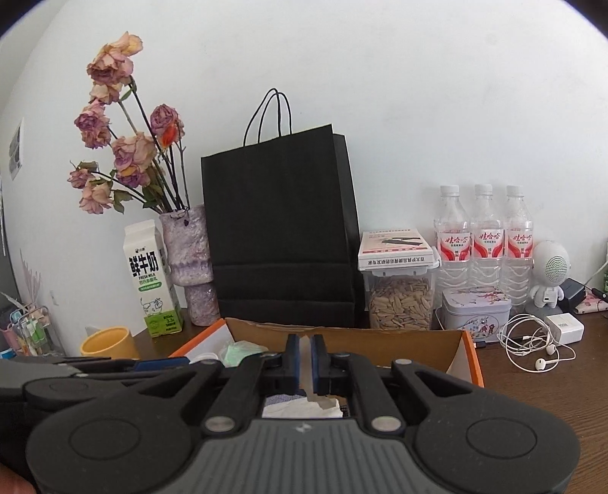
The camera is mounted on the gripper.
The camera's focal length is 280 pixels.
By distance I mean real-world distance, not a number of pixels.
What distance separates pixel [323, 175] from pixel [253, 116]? It comes to 20.3 cm.
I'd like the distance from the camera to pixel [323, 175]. Approximately 38.2 cm.
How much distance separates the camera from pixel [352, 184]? Close to 46.7 cm.
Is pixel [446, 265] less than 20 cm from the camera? no
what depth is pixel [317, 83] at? Estimated at 44.3 cm.
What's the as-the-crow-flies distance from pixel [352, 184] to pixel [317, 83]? approx 21.3 cm
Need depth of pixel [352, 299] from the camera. I'd say 42.6 cm.
